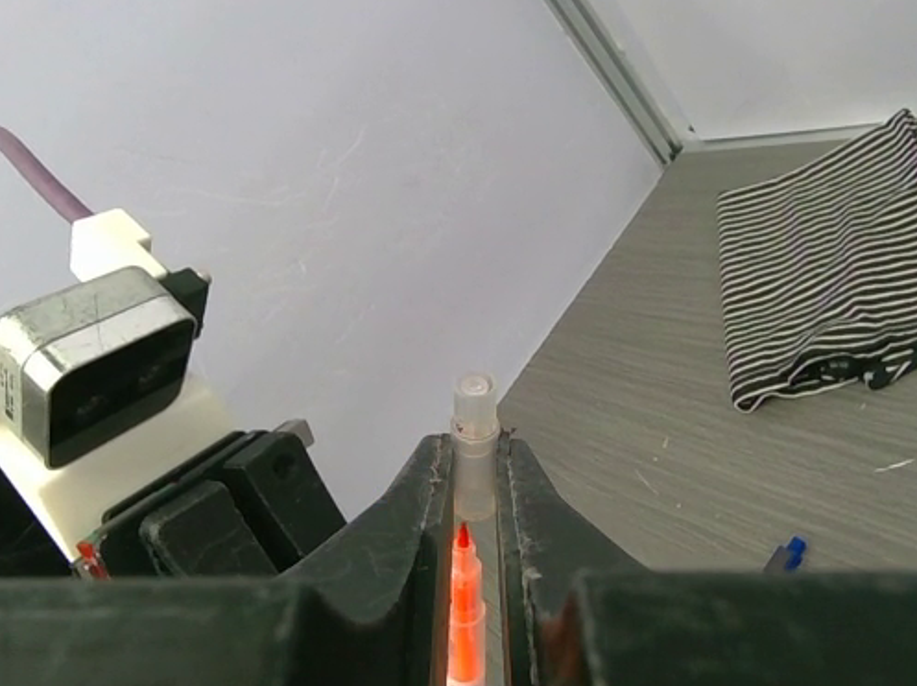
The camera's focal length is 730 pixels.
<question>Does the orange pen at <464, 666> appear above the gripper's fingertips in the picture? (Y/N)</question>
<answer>N.</answer>
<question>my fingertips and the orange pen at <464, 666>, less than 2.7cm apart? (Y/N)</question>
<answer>N.</answer>
